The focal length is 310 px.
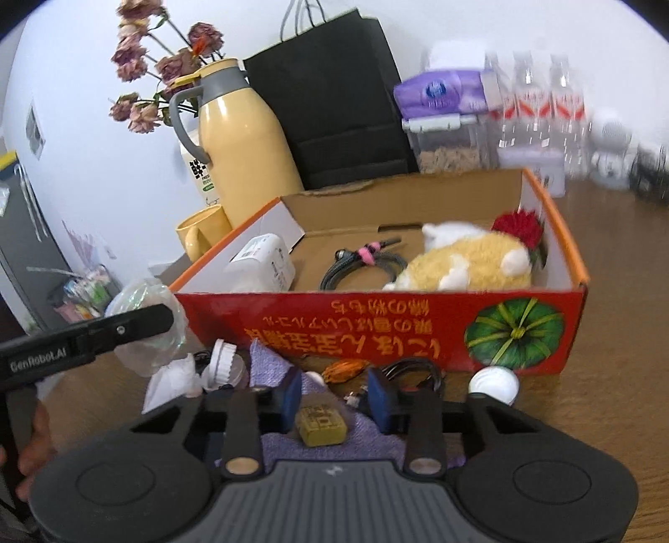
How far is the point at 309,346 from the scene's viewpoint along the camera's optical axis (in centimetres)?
23.1

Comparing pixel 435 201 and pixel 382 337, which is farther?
pixel 435 201

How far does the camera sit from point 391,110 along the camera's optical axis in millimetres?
401

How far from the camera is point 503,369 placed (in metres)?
0.169

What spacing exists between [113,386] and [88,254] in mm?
1856

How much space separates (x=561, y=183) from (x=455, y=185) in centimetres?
19.9

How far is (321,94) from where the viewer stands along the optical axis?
1.414 feet

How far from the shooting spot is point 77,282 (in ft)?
4.484

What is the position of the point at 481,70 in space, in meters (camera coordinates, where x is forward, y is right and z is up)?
(0.296, 0.195, 0.310)

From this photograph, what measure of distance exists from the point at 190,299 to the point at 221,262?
0.289 ft

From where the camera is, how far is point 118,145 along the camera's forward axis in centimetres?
83.8

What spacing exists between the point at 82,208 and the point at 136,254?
0.535 metres

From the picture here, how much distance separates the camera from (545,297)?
5.16 inches

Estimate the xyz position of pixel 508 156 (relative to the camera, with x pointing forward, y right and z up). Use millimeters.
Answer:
(362, 248, 210)

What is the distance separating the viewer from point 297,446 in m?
0.147

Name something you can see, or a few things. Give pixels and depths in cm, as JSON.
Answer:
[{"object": "small olive-yellow block", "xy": [322, 426], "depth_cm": 14.8}, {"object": "white ribbed cap", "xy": [224, 361], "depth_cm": 22.2}]

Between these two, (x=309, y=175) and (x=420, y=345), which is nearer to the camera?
(x=420, y=345)

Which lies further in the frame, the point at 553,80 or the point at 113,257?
the point at 113,257
